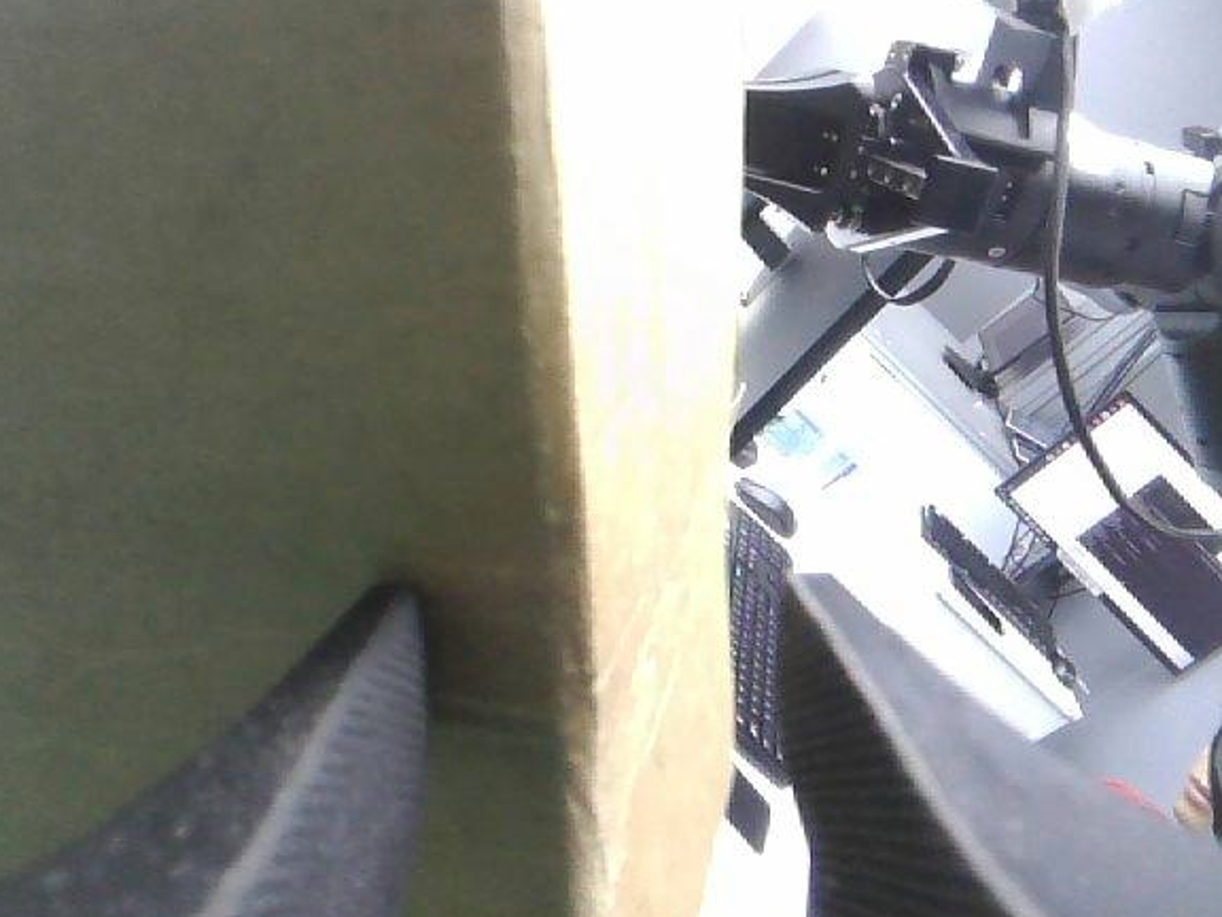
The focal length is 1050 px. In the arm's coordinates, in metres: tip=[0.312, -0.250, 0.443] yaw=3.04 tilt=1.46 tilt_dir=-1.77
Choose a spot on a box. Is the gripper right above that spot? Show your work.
Box: pixel (327, 234)
Spot straight below the gripper: (560, 696)
Offset right in the image ≈ -0.052 m
Offset up in the image ≈ 0.007 m
Image right, in the arm's axes = (cos(yaw), sin(yaw)) = (cos(3.04), sin(3.04)) = (-0.995, 0.101)
Image up, in the arm's axes = (-sin(yaw), cos(yaw)) = (-0.101, -0.995)
Move = offset right × image right + offset up × image up = -0.052 × (-0.995, 0.101) + 0.007 × (-0.101, -0.995) = (0.051, -0.012) m
Target = tip + move = (0.312, -0.250) + (0.051, -0.012) = (0.363, -0.262) m
Distance to move = √(0.051² + (-0.012)²) = 0.052 m
Lined up (within 0.02 m)? 0.052 ≥ 0.02, so no
